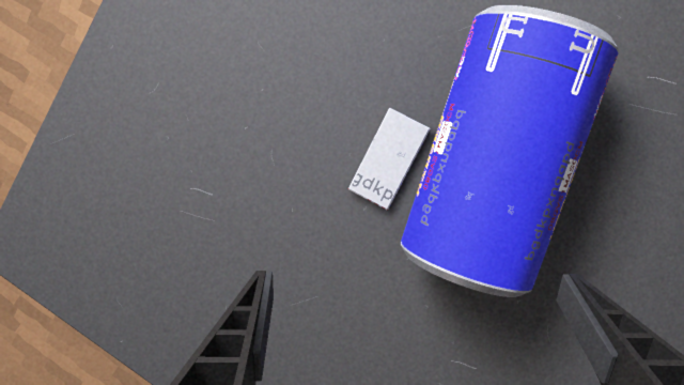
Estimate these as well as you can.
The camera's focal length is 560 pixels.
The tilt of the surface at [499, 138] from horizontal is 12 deg.
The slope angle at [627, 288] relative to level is 0 deg.
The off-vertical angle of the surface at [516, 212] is 72 deg.
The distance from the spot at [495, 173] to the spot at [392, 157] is 7.8 centimeters.
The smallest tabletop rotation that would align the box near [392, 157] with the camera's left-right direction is 63 deg.
